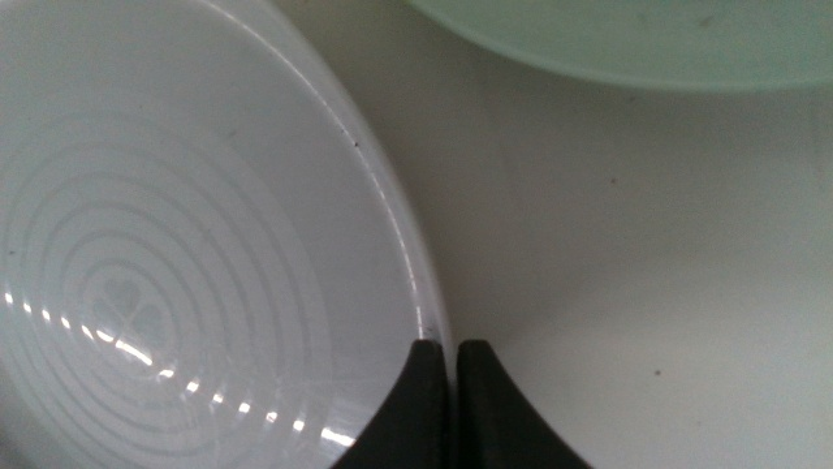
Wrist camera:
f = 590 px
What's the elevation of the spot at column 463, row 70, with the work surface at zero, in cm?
About 0.0 centimetres.
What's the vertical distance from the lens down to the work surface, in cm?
About 12.1 centimetres.
